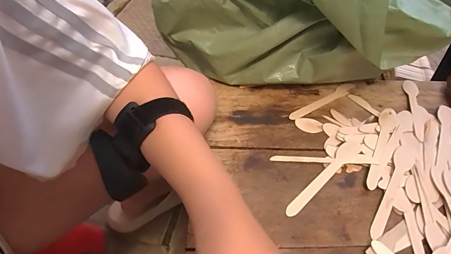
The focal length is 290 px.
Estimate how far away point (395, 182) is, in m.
0.409
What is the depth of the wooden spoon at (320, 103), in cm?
52.2
